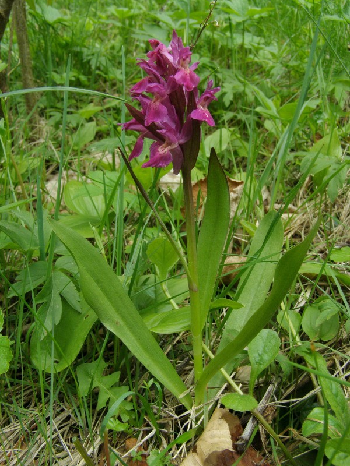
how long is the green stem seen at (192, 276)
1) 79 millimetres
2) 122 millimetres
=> 2
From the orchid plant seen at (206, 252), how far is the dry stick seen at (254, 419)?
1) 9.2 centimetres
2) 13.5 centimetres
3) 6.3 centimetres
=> 1
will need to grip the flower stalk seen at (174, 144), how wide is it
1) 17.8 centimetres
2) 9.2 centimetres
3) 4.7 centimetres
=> 3
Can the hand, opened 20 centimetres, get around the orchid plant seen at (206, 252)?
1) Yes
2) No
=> 1
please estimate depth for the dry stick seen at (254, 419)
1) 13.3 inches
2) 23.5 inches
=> 1
